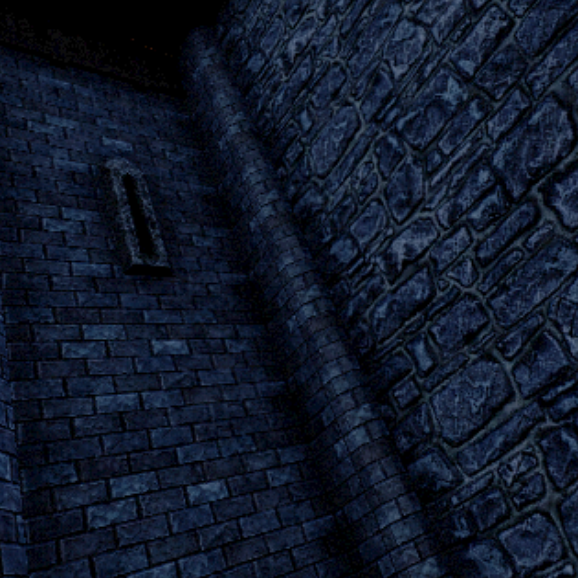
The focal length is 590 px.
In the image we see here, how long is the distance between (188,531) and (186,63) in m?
6.90

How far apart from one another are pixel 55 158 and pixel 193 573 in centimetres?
466

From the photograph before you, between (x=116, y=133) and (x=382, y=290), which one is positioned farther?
(x=116, y=133)

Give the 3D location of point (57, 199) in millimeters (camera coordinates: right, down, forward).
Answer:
(-2423, -998, 6692)

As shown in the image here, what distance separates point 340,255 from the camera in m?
6.68

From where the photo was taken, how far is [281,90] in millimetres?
7774

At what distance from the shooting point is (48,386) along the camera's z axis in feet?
17.7

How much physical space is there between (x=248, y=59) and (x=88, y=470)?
19.4 feet

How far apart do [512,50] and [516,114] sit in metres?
0.61

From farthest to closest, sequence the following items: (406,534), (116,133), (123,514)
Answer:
(116,133)
(406,534)
(123,514)

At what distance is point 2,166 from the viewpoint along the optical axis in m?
6.58

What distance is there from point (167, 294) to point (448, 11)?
418 centimetres

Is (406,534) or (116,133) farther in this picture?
(116,133)

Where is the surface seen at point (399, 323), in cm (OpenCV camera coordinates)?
(115, 34, 591)

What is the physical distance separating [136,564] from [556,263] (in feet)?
13.3

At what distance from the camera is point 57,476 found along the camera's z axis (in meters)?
4.99

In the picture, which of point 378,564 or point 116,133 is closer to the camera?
point 378,564

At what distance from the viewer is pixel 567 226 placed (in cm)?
447

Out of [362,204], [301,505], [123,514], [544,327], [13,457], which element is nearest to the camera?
[13,457]

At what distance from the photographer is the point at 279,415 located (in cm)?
644

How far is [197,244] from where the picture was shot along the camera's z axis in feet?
24.2

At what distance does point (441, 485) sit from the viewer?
541 cm

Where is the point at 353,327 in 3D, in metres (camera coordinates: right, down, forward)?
(0.74, 0.40, 6.45)
